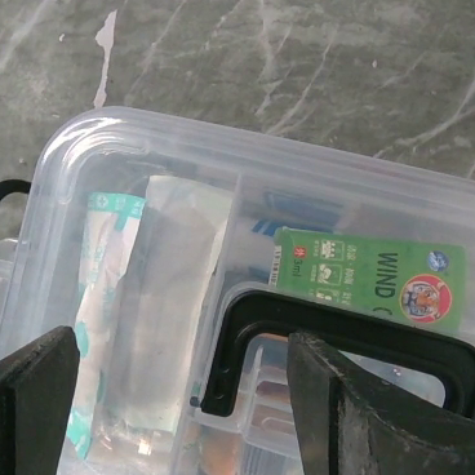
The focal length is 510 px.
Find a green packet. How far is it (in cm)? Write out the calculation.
Location: (402, 280)
Opposite edges: (272, 267), (464, 289)
Apparent size = √((464 - 272)² + (289 - 267)²) = 193 px
Real size ≈ 5.7 cm
Depth = focal length · real size / apparent size = 510 · 5.7 / 193 = 15.1 cm
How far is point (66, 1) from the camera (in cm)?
28.7
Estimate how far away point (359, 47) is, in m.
0.270
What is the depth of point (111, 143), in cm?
15.6
